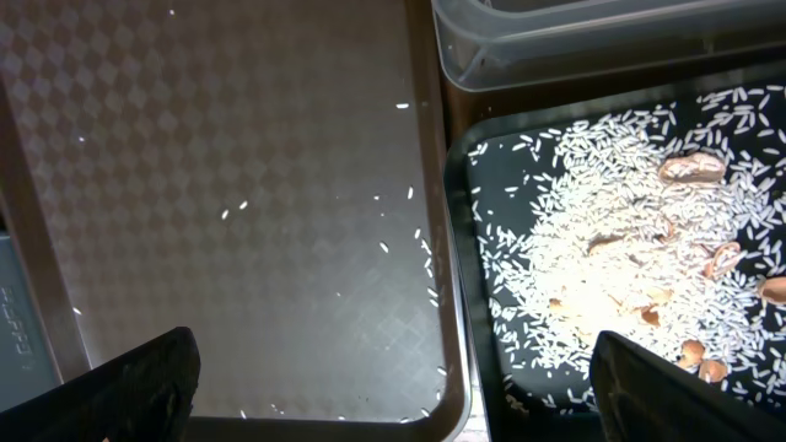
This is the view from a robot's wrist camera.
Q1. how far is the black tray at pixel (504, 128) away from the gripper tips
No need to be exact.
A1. My estimate: 0.15 m.

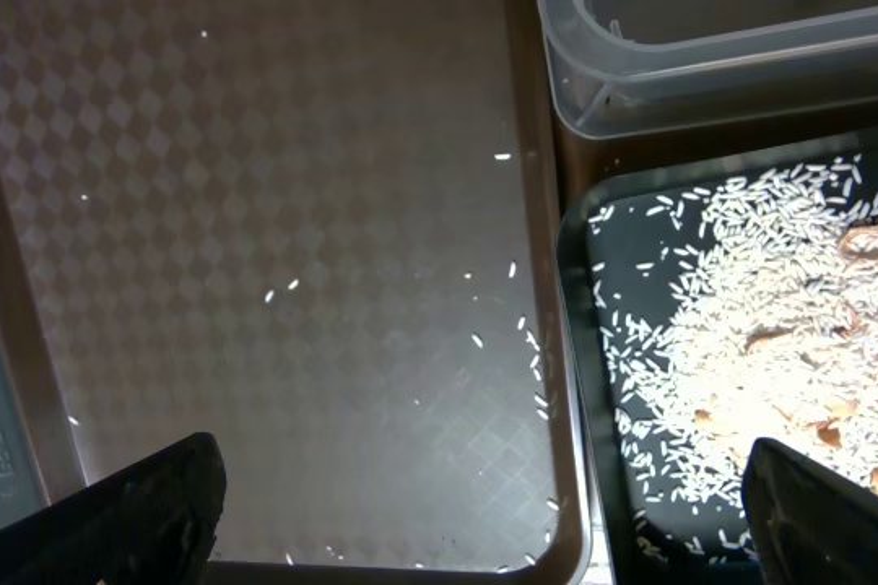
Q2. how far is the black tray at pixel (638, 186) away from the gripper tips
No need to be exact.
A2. My estimate: 0.15 m.

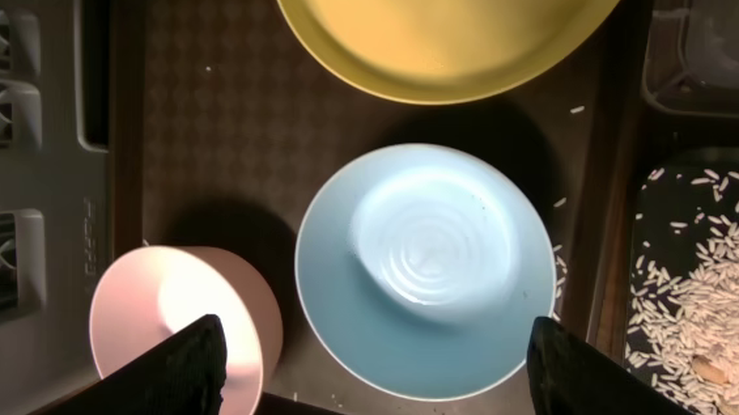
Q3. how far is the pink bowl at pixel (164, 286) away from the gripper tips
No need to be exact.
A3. My estimate: 0.24 m.

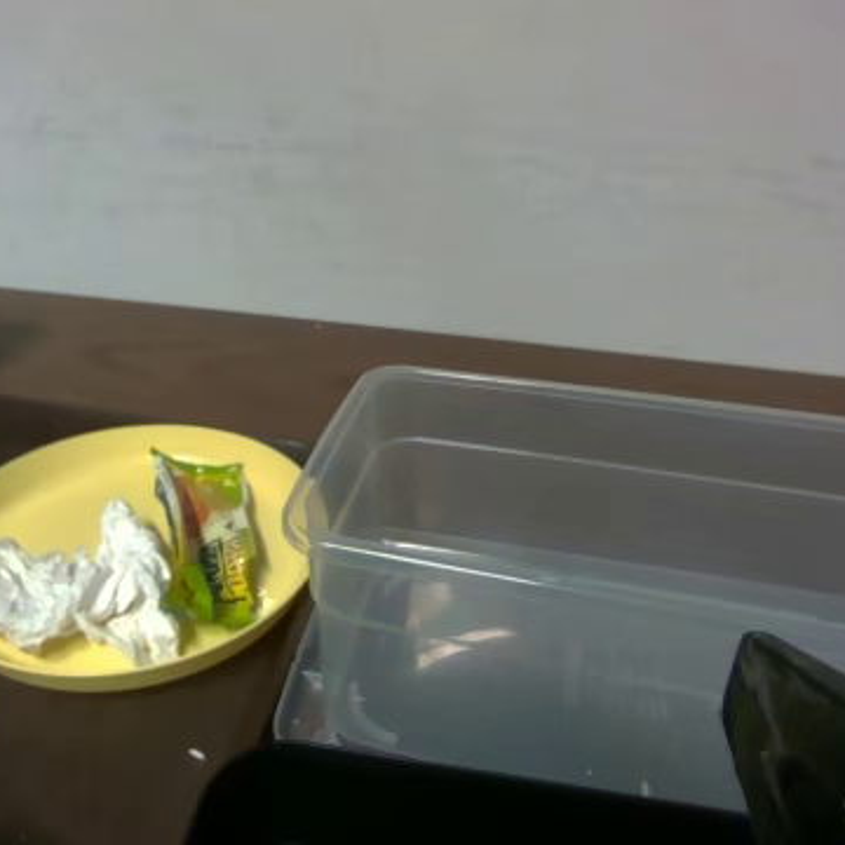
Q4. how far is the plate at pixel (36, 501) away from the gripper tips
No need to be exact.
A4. My estimate: 0.35 m.

